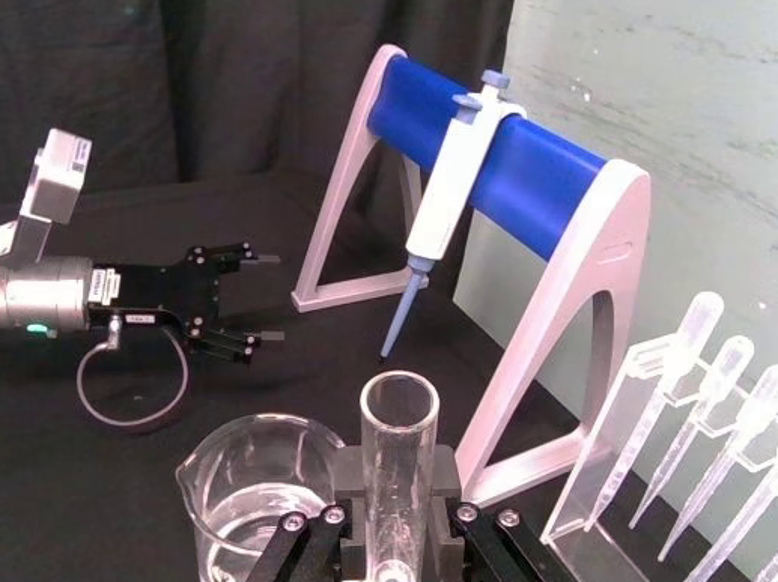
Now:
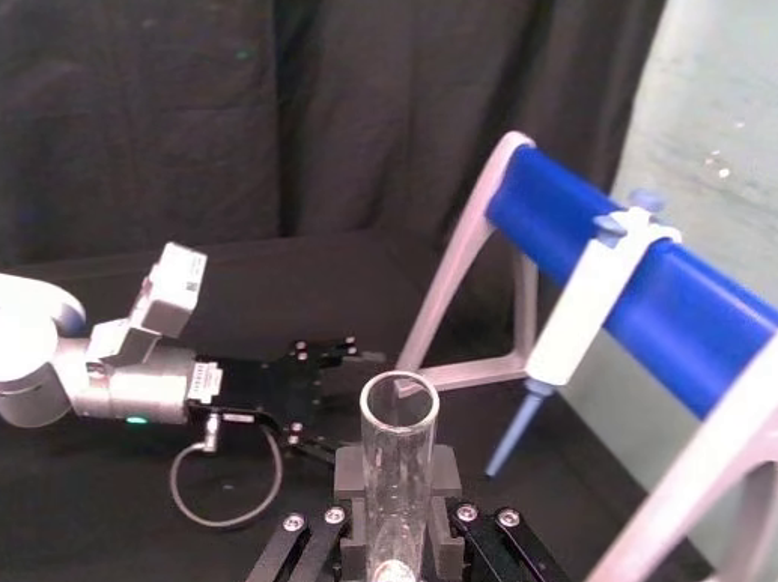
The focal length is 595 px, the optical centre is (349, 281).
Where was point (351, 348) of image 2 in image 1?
[247, 252]
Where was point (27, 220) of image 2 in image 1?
out of view
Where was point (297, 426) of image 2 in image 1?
[198, 320]
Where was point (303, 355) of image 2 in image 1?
[200, 259]
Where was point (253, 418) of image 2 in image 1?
[154, 318]
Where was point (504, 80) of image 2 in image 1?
[387, 18]
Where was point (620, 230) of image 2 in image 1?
[475, 105]
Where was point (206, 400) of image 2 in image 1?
[106, 302]
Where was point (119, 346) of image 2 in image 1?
[10, 244]
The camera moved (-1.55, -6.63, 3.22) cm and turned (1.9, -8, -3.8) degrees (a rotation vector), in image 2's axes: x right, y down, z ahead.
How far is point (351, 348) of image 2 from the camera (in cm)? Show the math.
In image 1: (247, 252)
Lens distortion: small
Without the rotation = (247, 252) rotated by (-1.9, 8, 3.8) degrees = (333, 268)
Disparity in y = 268 − 348 = -80 px
Pixels from centre = 268 − 281 = -13 px
Depth = (focal length × move down − pixels from centre × move ahead) / disparity = (595 × (-6.63) − (-13) × 3.22) / (-80) = (-3944.85 − (-41.86)) / (-80) = -3902.99 / (-80) = 48.8 cm
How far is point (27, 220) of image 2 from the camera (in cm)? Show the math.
In image 1: out of view, so can't triangulate
Estimated depth ≈ 77.0 cm
